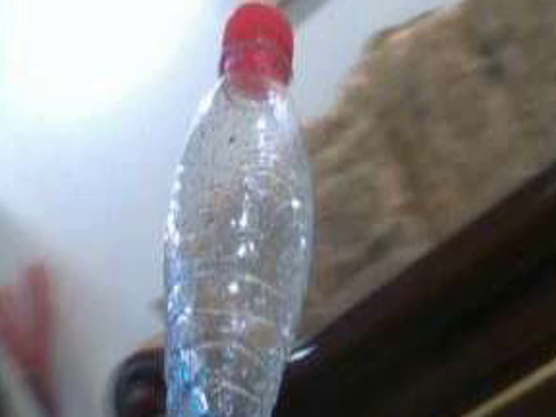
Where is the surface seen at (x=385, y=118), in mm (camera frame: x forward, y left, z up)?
(2274, -361, 232)

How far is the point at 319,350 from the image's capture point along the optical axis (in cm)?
52.8

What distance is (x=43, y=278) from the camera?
282.3cm

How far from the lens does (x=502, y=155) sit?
212.3 centimetres

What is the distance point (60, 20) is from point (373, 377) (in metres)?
2.68

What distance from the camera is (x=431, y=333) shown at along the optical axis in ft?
1.72

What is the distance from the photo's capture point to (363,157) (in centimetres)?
217.5

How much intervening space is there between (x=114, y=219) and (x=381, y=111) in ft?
4.07

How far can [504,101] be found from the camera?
2.17 meters

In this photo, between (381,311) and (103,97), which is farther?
(103,97)

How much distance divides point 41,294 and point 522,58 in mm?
2080

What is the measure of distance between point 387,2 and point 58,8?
57.87 inches

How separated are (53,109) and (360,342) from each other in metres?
2.62

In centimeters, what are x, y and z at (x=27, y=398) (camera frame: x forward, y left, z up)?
(287.9, 122.2, -69.4)

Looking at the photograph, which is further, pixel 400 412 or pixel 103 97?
pixel 103 97

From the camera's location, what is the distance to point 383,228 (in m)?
2.07

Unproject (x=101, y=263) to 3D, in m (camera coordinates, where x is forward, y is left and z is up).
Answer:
(2.791, 0.816, -0.187)

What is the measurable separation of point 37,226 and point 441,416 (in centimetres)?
265.6

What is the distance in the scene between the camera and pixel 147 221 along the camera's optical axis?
2.74m

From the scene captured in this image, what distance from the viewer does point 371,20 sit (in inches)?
101.96
